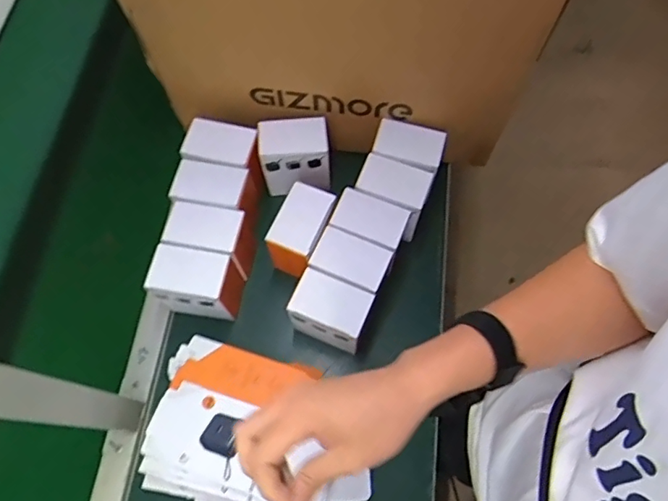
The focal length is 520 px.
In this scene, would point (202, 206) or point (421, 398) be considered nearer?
point (421, 398)

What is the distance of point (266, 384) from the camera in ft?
2.167

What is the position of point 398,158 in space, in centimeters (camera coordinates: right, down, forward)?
(9.1, -13.0, 72.6)

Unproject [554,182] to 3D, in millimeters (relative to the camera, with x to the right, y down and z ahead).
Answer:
(669, -206, 1542)

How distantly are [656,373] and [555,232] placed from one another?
62.06 inches

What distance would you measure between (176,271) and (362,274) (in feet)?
0.797

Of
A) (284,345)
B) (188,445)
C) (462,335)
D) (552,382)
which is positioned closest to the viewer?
(462,335)

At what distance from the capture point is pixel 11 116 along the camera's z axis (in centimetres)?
90.8

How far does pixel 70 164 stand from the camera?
0.779m

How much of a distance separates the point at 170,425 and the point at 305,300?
22.4 cm

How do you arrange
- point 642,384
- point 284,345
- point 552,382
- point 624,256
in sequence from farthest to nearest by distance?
point 284,345
point 552,382
point 624,256
point 642,384

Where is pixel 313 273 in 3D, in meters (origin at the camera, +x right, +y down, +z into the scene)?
(-0.027, 0.029, 0.668)

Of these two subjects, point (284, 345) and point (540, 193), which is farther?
point (540, 193)

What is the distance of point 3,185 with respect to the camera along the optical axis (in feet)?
2.954

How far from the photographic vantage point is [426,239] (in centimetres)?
76.5

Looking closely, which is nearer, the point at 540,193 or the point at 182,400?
the point at 182,400

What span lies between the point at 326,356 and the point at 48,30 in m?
0.763

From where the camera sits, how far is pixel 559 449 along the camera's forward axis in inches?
16.09

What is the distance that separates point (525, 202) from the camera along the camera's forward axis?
1.668m

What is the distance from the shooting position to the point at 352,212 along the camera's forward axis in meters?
0.699

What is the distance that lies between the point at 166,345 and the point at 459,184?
1.157m

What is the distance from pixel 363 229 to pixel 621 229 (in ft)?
1.219

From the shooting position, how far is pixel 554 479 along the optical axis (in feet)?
1.313
